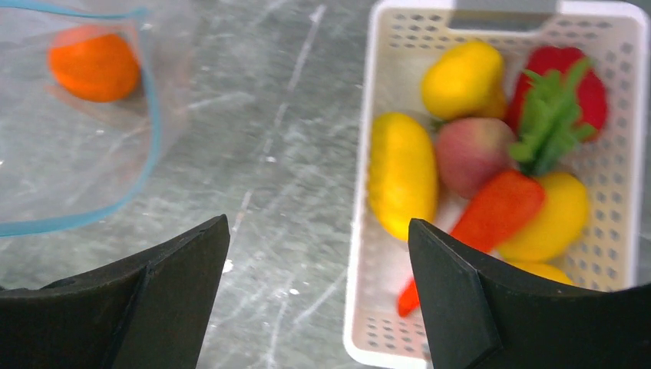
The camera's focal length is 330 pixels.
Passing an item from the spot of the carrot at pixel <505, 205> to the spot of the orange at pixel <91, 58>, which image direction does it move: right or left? left
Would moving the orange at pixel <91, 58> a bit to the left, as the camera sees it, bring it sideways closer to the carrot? no
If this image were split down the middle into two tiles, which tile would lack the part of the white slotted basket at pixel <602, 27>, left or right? left
